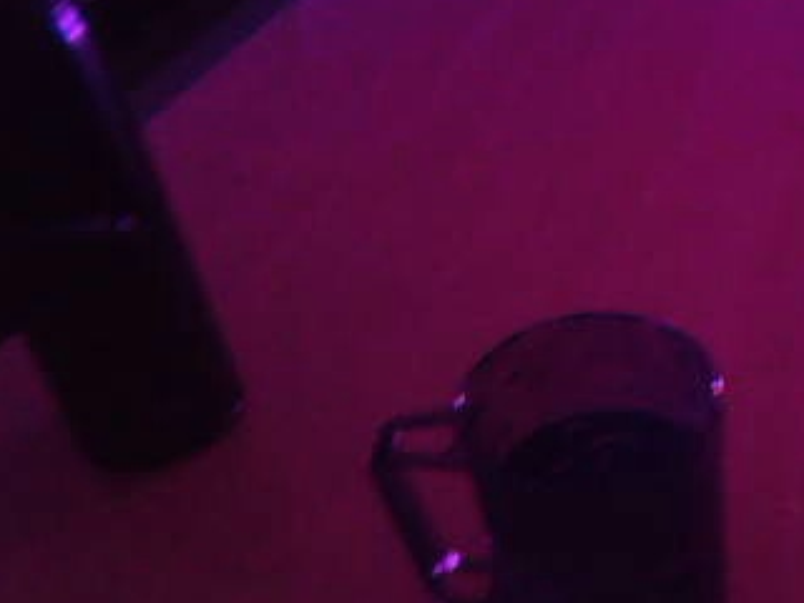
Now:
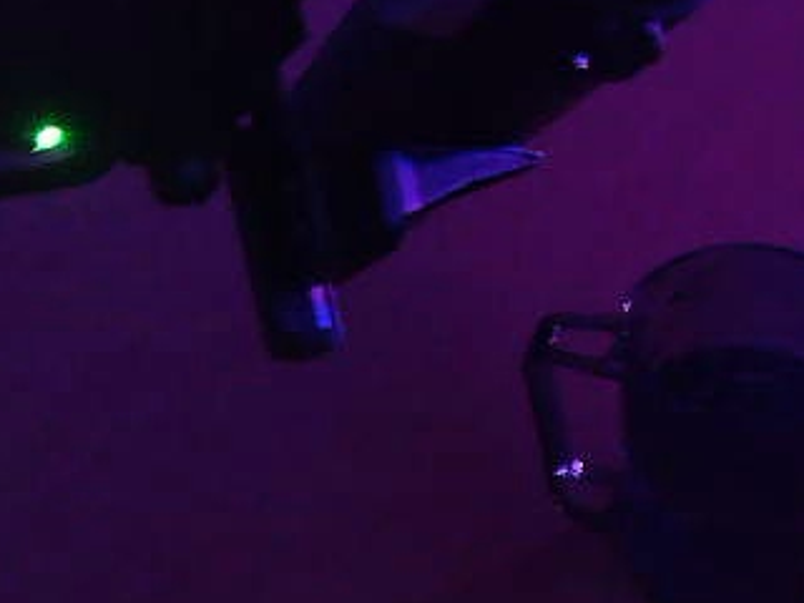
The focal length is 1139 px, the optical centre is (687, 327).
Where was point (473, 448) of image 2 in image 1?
[352, 562]
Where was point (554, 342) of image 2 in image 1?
[397, 446]
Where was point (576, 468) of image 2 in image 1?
[451, 563]
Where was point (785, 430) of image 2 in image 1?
[631, 486]
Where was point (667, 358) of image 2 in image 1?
[516, 437]
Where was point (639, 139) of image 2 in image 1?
[478, 225]
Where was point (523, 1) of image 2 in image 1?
moved
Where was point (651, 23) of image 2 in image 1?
moved
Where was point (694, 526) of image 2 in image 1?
[567, 595]
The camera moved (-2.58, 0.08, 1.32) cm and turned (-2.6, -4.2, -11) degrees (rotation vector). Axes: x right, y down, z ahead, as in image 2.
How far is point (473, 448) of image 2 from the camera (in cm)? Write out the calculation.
In image 1: (352, 562)
Lens distortion: small
Without the rotation = (352, 562) rotated by (2.6, 4.2, 11) degrees = (410, 446)
Parallax in x = 410 − 473 = -63 px
Pixels from centre = 410 − 687 = -277 px
Depth = (focal length × move right − pixels from centre × move ahead) ÷ parallax = (1139 × (-2.58) − (-277) × 1.32) ÷ (-63) = (-2938.62 − (-365.64)) ÷ (-63) = -2572.98 ÷ (-63) = 40.8 cm
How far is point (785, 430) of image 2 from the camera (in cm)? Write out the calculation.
In image 1: (631, 486)
Lens distortion: small
Without the rotation = (631, 486) rotated by (2.6, 4.2, 11) degrees = (690, 428)
Parallax in x = 690 − 785 = -95 px
Pixels from centre = 690 − 687 = 3 px
Depth = (focal length × move right − pixels from centre × move ahead) ÷ parallax = (1139 × (-2.58) − 3 × 1.32) ÷ (-95) = (-2938.62 − 3.96) ÷ (-95) = -2942.58 ÷ (-95) = 31.0 cm
